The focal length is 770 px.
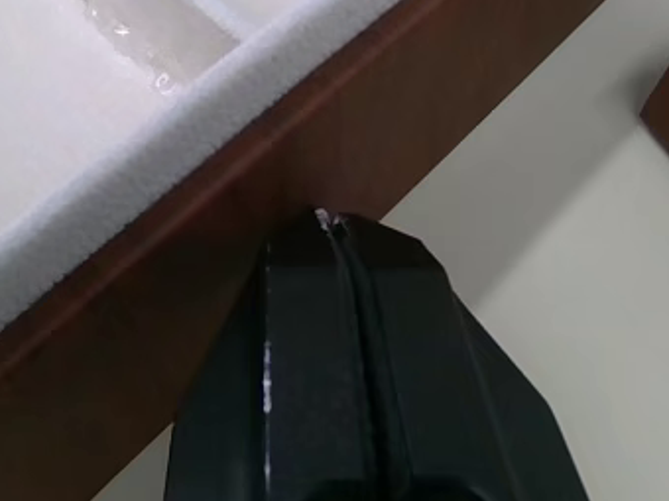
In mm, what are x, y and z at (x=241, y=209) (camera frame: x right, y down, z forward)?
(-10, -5, 83)

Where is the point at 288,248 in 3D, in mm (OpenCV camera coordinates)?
(-5, 0, 81)

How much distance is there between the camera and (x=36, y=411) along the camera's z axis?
7.7cm

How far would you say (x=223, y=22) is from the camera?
0.104 meters

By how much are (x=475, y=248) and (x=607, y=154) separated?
0.104 ft

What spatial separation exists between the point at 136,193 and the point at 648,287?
92mm

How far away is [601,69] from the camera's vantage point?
0.484 ft

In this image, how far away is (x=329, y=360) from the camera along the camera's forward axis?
6.6 cm

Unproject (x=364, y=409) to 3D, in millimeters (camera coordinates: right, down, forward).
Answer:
(2, 12, 62)

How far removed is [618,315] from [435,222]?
0.032 m

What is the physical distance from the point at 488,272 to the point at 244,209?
0.186 ft

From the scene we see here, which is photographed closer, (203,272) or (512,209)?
(203,272)

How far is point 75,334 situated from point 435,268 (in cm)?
3.6

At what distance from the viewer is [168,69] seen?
136 mm

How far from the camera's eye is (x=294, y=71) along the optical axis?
0.080 m

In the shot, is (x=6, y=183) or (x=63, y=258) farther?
(x=6, y=183)

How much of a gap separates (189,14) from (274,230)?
39 mm

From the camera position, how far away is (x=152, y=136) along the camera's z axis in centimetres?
7.0

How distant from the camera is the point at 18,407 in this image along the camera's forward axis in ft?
0.242

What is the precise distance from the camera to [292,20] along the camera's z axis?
76 mm

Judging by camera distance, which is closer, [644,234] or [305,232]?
[305,232]
